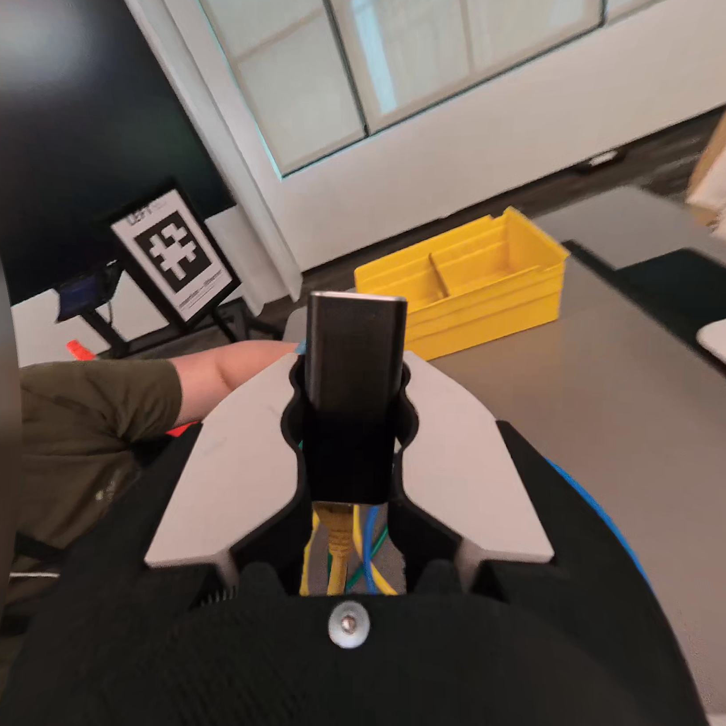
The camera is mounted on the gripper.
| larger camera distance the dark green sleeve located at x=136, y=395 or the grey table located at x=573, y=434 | the dark green sleeve |
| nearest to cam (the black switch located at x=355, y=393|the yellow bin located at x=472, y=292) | the black switch |
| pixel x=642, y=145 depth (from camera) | 103.6 inches |
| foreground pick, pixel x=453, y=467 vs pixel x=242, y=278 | pixel x=453, y=467 |
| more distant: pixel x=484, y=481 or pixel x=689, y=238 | pixel x=689, y=238 |
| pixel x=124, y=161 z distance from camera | 51.4 inches |
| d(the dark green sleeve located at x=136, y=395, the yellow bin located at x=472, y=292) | 18.0 inches |
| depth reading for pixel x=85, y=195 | 53.7 inches |
